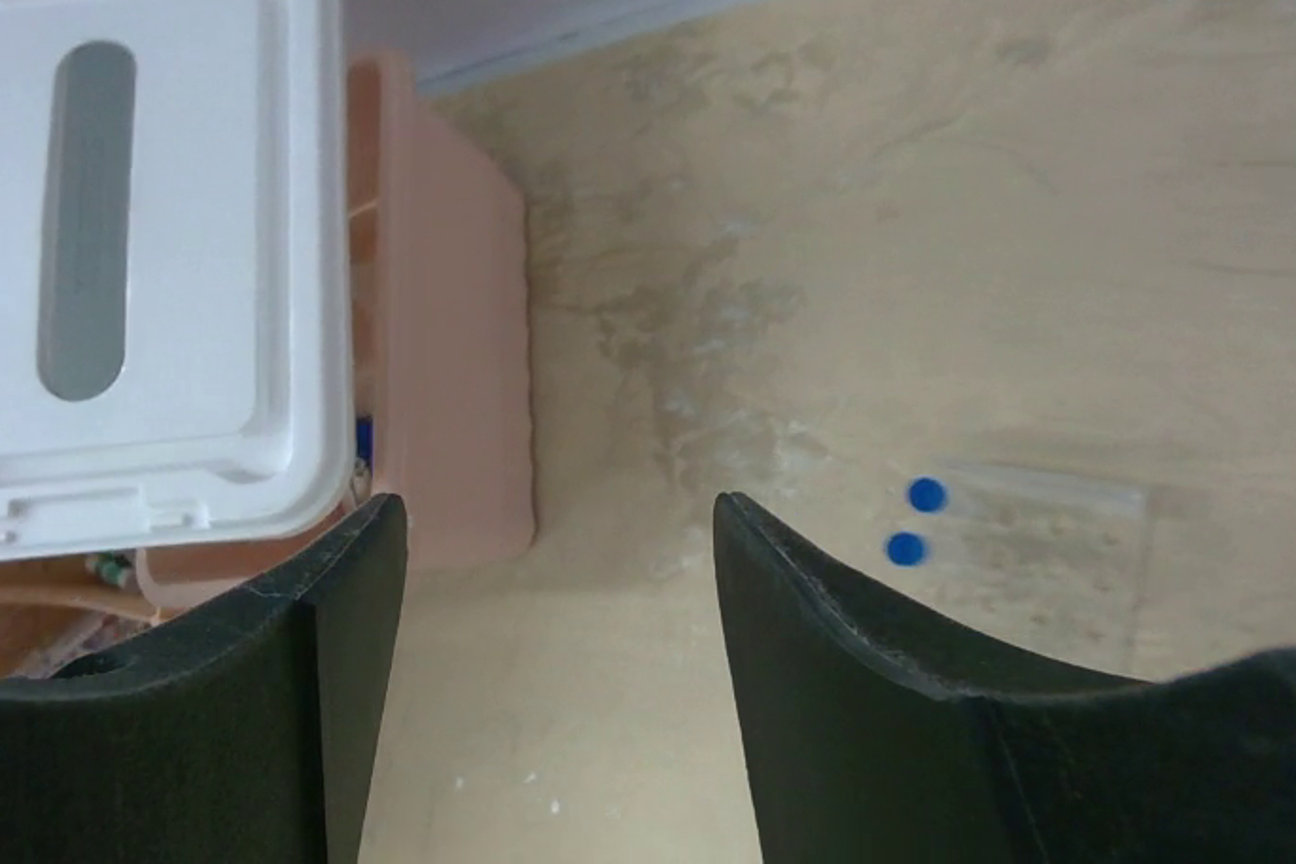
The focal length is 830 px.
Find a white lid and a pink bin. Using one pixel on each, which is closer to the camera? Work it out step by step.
White lid: pixel (99, 358), depth ≈ 33.4 cm
Pink bin: pixel (432, 201), depth ≈ 42.9 cm
Compare the depths: 33.4 < 42.9
Closer to the camera: white lid
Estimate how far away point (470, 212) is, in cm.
46.6
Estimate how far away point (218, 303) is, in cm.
33.4
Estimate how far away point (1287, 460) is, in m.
0.303
